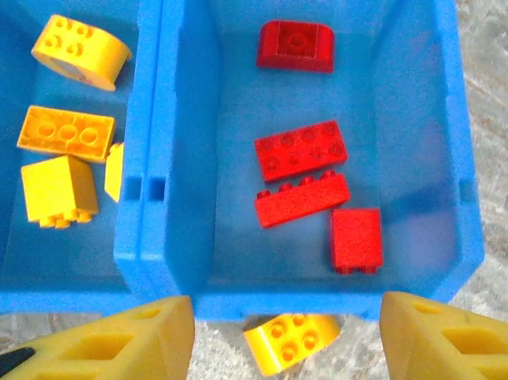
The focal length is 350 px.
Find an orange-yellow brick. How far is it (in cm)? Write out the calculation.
Location: (284, 341)
Opposite edges: (253, 355), (334, 318)
Size in the image = sqrt((334 - 253)^2 + (355 - 318)^2) = 89 px
Real size: about 6.0 cm
Distance = focal length * real size / size in the image = 350 * 6.0 / 89 = 23.6 cm
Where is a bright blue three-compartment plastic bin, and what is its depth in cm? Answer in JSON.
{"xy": [183, 233], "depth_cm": 17.7}
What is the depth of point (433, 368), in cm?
6.3
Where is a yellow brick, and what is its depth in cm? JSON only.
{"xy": [79, 50], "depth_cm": 24.3}
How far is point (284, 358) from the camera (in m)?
0.23
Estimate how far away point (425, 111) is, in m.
0.19
